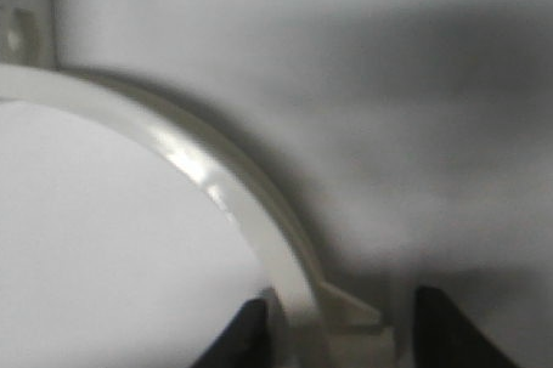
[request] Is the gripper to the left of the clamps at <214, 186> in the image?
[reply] nope
